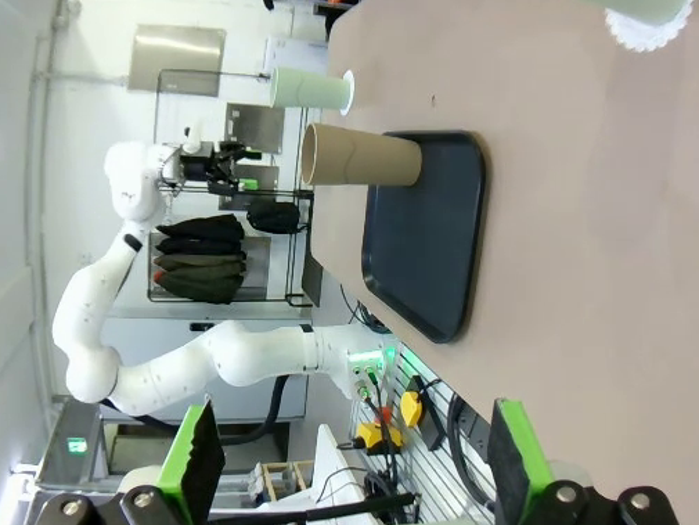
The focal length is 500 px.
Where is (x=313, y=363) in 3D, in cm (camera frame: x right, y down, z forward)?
(-8.0, 22.4, 109.6)

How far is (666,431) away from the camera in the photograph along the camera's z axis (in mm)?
302

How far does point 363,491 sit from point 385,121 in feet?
2.761

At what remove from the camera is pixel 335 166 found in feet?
2.118

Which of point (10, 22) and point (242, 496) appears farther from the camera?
point (242, 496)

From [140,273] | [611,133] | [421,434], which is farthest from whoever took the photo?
[140,273]

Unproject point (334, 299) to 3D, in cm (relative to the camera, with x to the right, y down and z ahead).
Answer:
(-12.0, 29.6, 396.7)

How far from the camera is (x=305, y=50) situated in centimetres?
401.8

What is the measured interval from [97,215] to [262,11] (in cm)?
232.4

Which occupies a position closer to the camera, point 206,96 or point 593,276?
point 593,276

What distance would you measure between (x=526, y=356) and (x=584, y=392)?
8.6cm

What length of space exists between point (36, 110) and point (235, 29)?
6.092 feet

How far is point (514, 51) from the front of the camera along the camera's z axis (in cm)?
48.9

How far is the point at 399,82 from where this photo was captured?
30.38 inches

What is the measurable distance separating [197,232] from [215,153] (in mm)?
3222

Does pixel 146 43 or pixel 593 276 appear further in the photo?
pixel 146 43

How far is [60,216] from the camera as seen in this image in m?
3.954

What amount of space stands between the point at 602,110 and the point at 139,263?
14.436 ft

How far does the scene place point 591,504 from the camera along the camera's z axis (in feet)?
0.306

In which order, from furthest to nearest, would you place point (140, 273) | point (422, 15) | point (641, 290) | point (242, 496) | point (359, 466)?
point (140, 273), point (242, 496), point (359, 466), point (422, 15), point (641, 290)

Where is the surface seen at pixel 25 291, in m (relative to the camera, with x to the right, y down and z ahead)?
(-2.688, 0.227, 3.563)

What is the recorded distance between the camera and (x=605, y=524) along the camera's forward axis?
0.289 feet

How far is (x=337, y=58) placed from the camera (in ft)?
3.610
